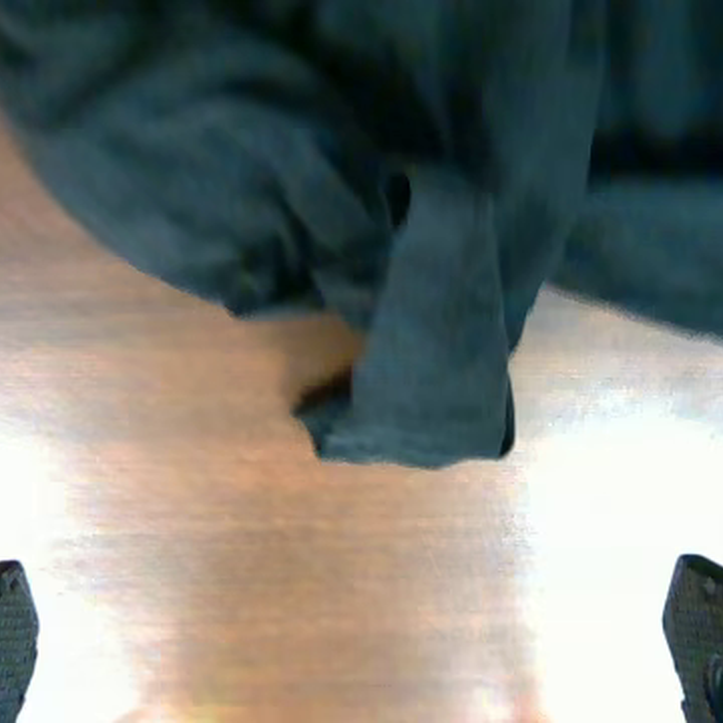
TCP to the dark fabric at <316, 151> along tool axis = 6.9 in
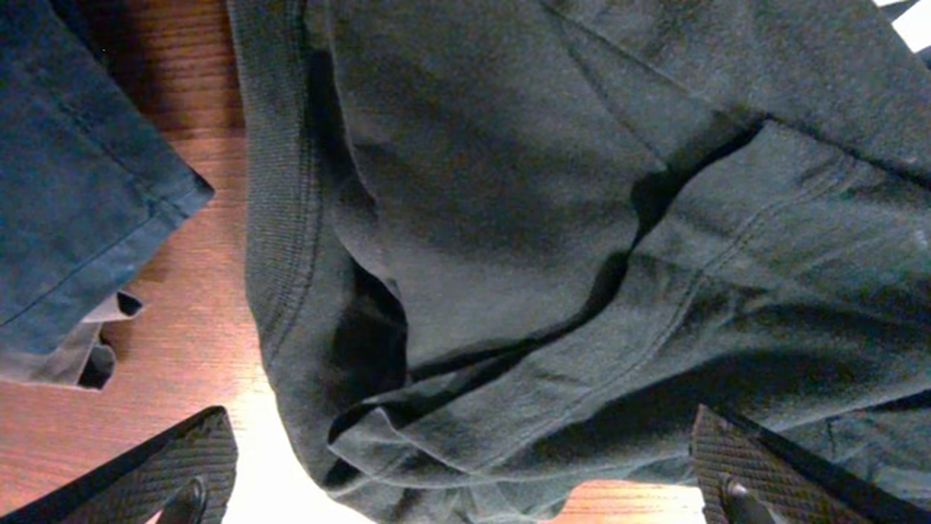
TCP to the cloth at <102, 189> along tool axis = 2.0 in
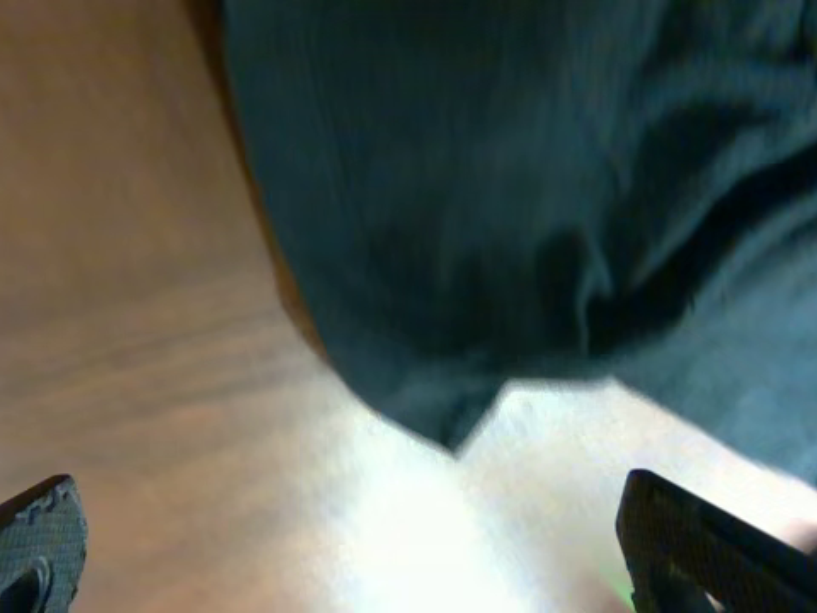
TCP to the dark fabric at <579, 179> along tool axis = 4.5 in
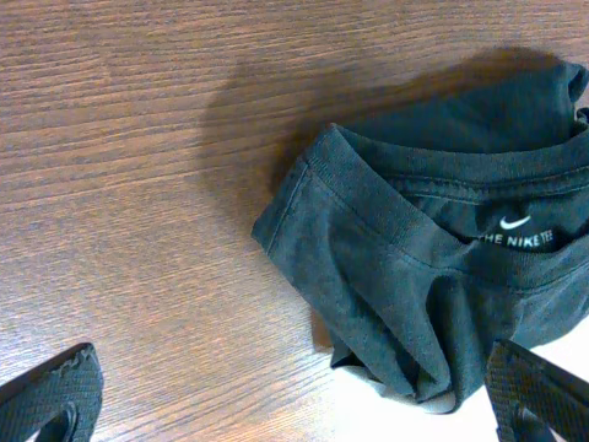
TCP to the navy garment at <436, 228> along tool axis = 3.8 in
